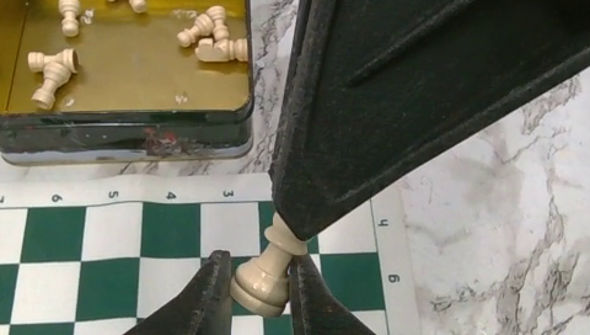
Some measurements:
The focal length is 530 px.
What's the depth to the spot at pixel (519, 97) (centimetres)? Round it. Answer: Somewhere near 11 cm.
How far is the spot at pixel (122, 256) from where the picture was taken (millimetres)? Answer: It's roughly 324 mm from the lens.
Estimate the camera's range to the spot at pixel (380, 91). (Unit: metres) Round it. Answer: Close to 0.12 m.
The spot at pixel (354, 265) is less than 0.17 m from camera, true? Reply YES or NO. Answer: NO
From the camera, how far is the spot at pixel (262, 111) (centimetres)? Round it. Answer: Its depth is about 38 cm.
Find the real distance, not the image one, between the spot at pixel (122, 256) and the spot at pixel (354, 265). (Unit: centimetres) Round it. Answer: 14 cm or so.
